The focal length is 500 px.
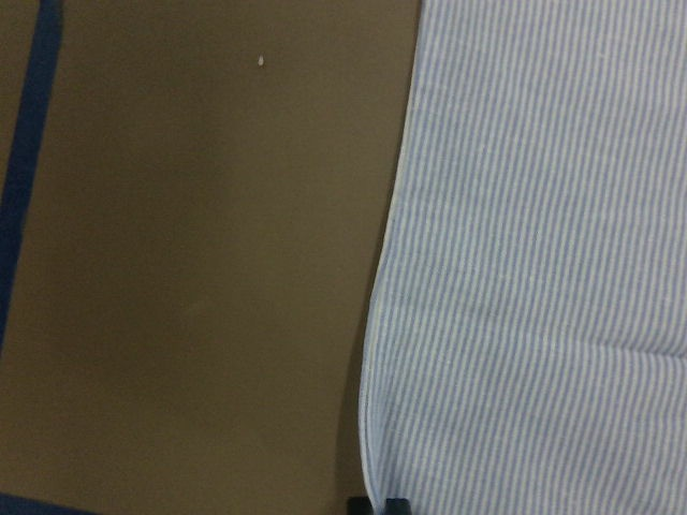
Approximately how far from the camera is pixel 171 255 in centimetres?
16.2

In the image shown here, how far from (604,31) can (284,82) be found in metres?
0.10

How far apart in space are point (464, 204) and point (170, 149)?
0.10 meters

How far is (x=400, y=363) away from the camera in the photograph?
0.16m

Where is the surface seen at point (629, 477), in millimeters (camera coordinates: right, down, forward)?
(88, 67, 153)

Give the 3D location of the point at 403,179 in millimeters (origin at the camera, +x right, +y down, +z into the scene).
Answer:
(19, -26, 161)

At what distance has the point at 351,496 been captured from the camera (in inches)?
6.22

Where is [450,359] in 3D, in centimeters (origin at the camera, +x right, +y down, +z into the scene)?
(3.4, 3.1, 15.8)

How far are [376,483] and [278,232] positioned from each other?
3.35 inches

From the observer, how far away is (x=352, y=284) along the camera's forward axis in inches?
6.30

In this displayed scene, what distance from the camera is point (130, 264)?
0.16 metres

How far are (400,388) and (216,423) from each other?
6.0 centimetres

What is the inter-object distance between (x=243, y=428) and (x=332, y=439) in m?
0.03

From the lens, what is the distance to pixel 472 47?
0.16 m

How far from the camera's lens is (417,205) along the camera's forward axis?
0.16 metres

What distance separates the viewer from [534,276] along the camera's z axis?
0.16 metres

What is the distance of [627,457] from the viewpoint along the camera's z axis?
0.501 feet

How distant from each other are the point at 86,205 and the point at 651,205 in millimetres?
182
